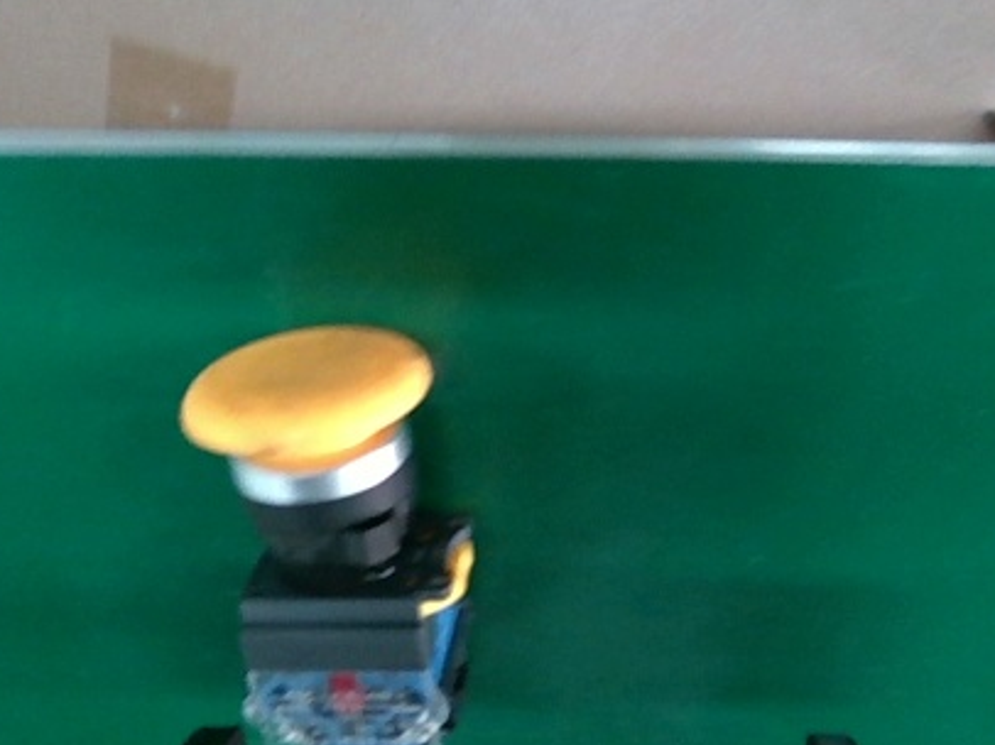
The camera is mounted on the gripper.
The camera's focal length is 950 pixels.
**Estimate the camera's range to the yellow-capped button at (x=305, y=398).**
14.7 centimetres

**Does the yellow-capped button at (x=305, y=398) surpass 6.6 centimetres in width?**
no

